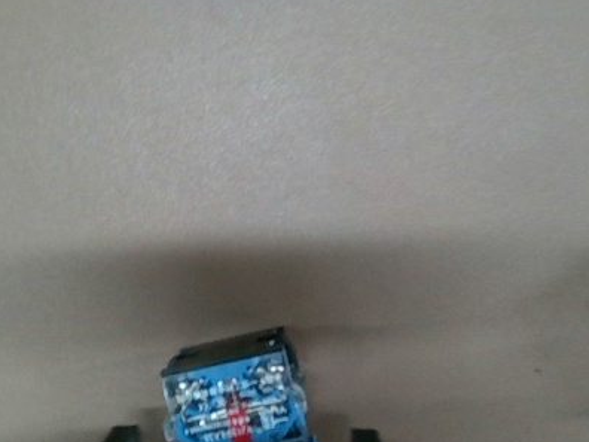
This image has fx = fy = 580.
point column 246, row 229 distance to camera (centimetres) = 17.2
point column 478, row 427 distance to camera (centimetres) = 17.6
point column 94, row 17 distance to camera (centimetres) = 16.8
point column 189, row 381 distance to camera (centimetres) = 15.0
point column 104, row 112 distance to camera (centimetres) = 16.9
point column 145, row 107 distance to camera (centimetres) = 17.0
